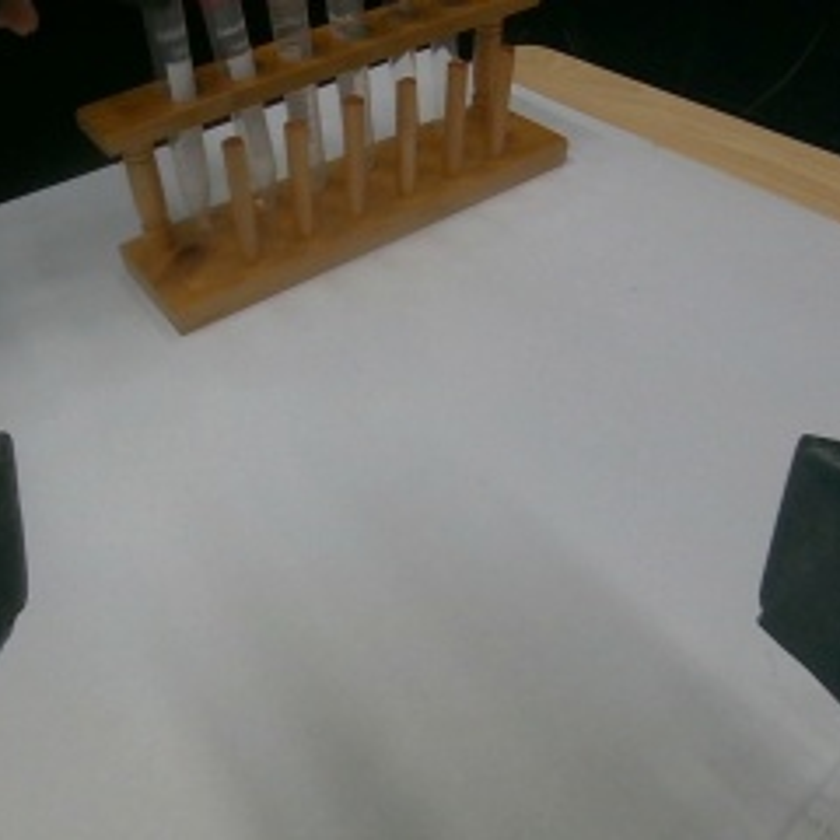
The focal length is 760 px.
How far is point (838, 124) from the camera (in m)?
1.34
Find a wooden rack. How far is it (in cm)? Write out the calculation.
Location: (215, 267)
Edge pixels: (142, 216), (508, 94)
Size in the image = sqrt((508 - 142)^2 + (216 - 94)^2) = 386 px
Physical size: about 19.8 cm
Distance = focal length * physical size / size in the image = 760 * 19.8 / 386 = 39.0 cm
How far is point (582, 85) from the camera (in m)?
0.53
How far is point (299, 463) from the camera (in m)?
0.29
